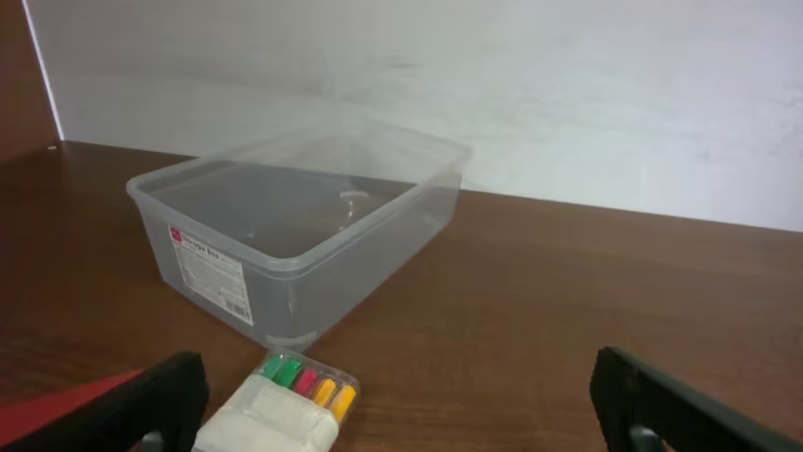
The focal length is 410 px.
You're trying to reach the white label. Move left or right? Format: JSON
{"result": "left"}

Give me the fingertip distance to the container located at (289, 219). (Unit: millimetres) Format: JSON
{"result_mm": 423}

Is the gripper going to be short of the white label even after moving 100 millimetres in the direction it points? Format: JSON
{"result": true}

